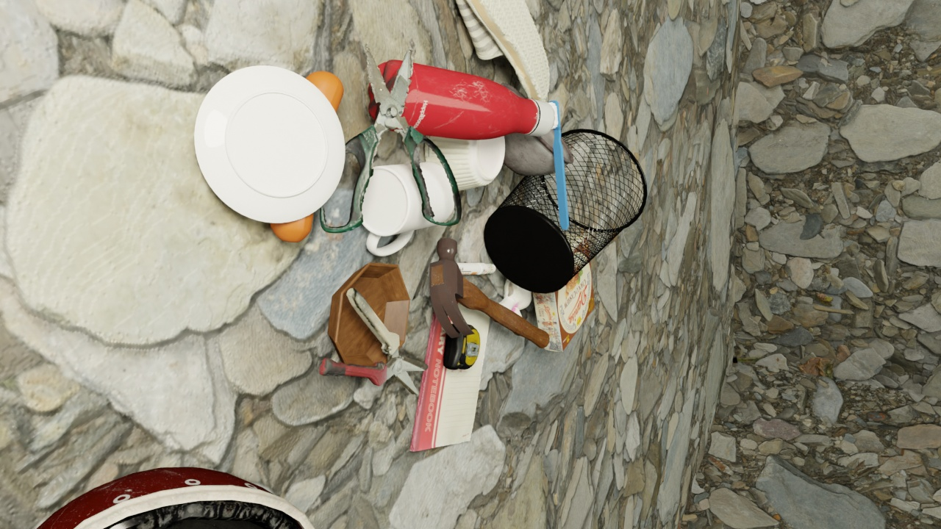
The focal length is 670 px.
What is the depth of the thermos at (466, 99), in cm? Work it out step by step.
Opposite edges: (387, 86), (554, 119)
Real size parallel to the image plane ≈ 19.4 cm
Size in the image = √((554 - 387)² + (119 - 86)²) = 170 px
Depth = focal length × real size / size in the image = 670 × 19.4 / 170 = 76.5 cm
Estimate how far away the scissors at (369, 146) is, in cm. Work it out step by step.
Opposite edges: (409, 51), (324, 230)
Real size parallel to the image plane ≈ 19.8 cm
Size in the image = √((409 - 324)² + (230 - 51)²) = 198 px
Depth = focal length × real size / size in the image = 670 × 19.8 / 198 = 67.0 cm
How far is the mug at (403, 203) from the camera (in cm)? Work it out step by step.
Opposite edges: (391, 164), (391, 254)
Real size parallel to the image plane ≈ 10.0 cm
Size in the image = 254 - 164 = 90 px
Depth = focal length × real size / size in the image = 670 × 10.0 / 90 = 74.4 cm
